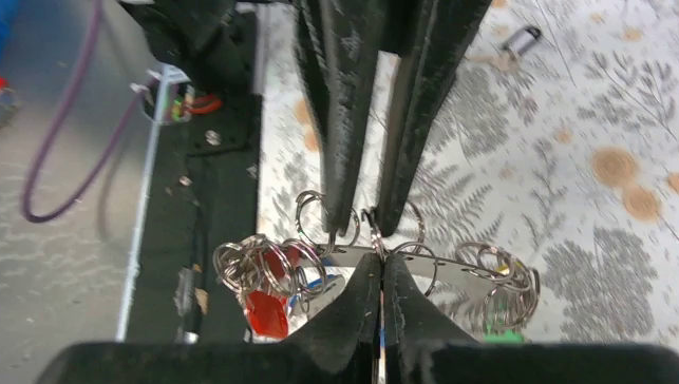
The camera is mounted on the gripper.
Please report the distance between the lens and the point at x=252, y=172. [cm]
About 48.2 cm from the camera.
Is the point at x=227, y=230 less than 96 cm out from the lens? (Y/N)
Y
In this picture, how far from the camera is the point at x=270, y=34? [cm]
Approximately 56.9 cm.
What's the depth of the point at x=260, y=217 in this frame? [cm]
45.6 cm, roughly.
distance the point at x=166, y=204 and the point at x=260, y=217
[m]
0.106 m
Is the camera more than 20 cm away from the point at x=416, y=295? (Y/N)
N
